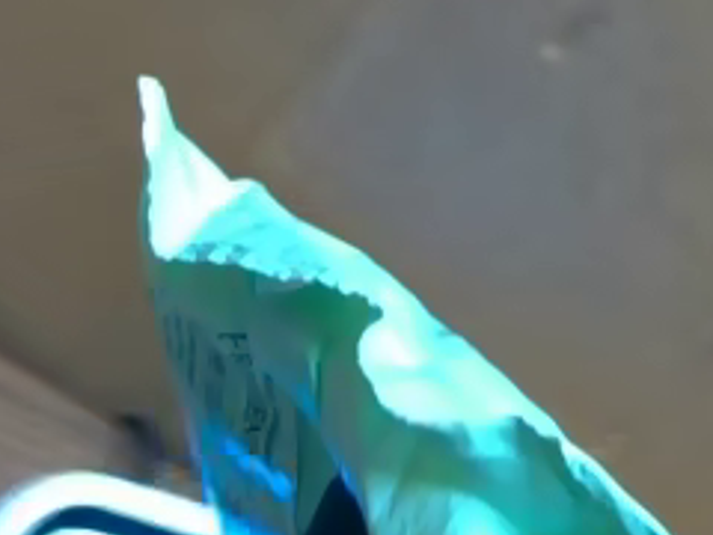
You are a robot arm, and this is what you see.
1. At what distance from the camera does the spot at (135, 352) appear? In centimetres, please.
35.5 cm, roughly.
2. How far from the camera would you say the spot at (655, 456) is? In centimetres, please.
I'd say 30.8 cm.
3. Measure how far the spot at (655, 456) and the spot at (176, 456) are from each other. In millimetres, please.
approx 167 mm
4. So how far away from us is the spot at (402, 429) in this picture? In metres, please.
That's 0.082 m.
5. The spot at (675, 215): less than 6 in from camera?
no
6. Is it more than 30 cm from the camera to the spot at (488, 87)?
no
